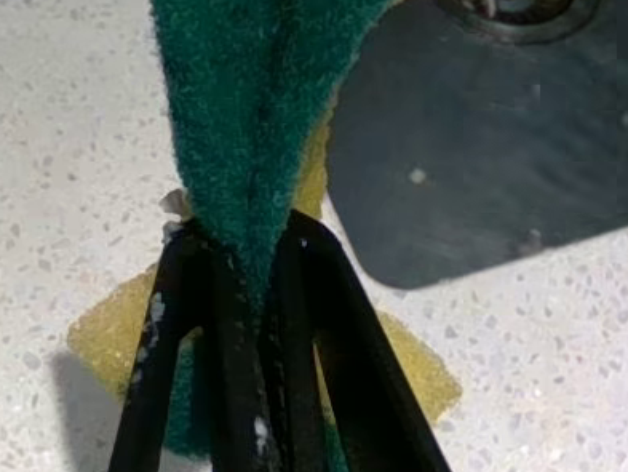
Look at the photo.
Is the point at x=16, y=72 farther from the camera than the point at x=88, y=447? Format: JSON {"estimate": true}
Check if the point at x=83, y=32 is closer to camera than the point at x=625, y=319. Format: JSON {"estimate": false}
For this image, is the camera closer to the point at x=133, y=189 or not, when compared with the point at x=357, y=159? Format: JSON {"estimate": true}
